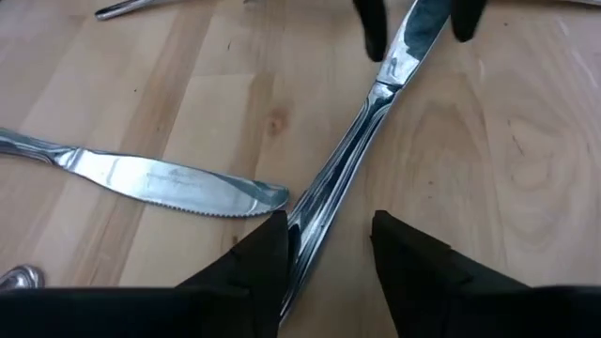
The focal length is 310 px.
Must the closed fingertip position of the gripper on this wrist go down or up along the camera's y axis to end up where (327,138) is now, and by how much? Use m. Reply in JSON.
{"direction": "up", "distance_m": 0.032}

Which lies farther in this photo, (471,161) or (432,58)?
(432,58)

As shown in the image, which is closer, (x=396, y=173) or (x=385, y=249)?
(x=385, y=249)

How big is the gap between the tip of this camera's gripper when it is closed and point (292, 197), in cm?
2.1

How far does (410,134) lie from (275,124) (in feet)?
0.193

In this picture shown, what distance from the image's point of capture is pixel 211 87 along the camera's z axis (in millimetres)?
156

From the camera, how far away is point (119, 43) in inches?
7.27

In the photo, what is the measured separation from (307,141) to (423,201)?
5.3cm

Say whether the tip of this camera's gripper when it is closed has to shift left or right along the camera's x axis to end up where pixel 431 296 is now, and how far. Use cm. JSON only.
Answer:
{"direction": "right", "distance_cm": 1.8}

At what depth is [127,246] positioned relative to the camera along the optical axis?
126 millimetres

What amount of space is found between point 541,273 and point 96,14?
27.4 cm

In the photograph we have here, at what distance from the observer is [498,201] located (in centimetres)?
10.9

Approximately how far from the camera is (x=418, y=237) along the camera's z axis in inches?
3.32

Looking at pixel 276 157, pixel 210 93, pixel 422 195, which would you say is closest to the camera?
pixel 422 195

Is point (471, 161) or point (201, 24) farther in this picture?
point (201, 24)

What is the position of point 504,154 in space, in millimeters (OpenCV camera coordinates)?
(78, -6, 116)

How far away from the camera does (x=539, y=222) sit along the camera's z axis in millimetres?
104

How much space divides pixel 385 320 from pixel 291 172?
6.5 centimetres

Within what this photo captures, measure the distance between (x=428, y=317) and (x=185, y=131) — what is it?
4.99 inches

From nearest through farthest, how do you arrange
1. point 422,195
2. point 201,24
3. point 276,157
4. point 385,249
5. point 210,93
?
point 385,249 < point 422,195 < point 276,157 < point 210,93 < point 201,24

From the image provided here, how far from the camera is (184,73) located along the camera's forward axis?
16.4 centimetres

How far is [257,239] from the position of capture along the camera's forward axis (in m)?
0.079

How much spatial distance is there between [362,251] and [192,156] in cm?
8.6

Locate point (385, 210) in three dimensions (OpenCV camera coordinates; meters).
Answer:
(0.030, 0.015, 0.110)

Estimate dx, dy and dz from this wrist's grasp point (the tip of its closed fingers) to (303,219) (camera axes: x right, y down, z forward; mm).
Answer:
(-10, -1, 3)

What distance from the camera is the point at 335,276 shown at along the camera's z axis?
10.5 cm

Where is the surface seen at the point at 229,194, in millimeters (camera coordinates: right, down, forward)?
(-30, 10, 125)
